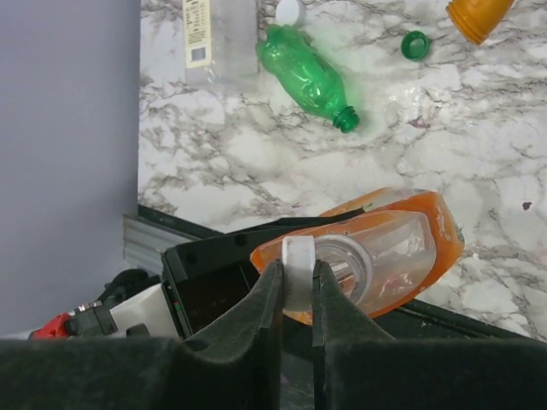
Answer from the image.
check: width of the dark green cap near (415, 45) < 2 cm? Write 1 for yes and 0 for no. 0
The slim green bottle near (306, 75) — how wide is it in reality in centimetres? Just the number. 6.0
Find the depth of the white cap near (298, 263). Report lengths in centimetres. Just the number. 14.7
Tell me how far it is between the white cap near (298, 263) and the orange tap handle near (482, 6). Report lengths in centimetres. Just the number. 11.4
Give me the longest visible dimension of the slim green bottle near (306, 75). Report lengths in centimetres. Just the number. 16.1
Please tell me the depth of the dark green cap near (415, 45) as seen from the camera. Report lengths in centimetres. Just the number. 42.8
